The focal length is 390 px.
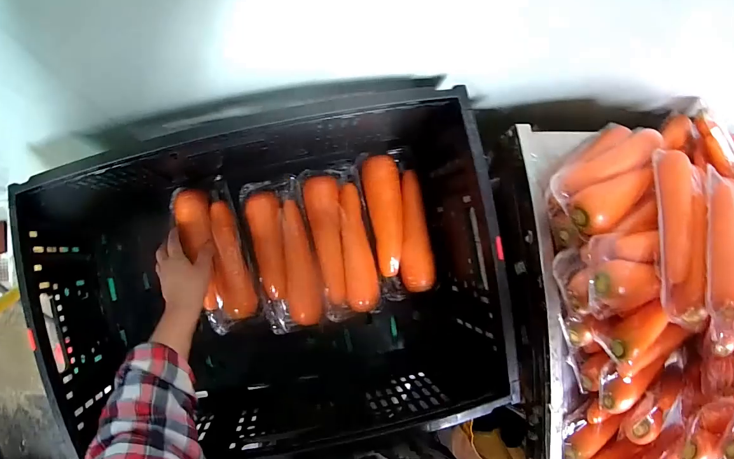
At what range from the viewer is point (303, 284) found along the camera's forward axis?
568 millimetres

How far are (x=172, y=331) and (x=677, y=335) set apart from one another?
683mm

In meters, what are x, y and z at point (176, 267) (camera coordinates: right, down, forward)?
(-0.249, 0.048, 0.470)

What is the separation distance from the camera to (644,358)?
0.398m

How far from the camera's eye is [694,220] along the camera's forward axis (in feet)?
1.200

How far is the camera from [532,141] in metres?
0.475

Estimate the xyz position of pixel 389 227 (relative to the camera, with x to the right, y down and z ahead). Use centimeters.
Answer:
(3.4, -0.3, 58.1)

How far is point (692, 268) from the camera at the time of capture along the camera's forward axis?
34.5 cm

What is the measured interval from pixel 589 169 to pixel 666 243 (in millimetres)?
137

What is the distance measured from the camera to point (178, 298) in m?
0.439

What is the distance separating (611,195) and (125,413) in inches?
22.62

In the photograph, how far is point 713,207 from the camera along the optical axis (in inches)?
13.70

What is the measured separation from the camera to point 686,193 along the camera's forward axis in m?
0.380

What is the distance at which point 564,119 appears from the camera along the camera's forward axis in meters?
0.588

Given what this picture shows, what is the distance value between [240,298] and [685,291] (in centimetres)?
60.1

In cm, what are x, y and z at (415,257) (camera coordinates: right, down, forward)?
(7.4, 4.2, 58.7)

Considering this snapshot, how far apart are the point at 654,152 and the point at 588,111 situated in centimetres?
17.3
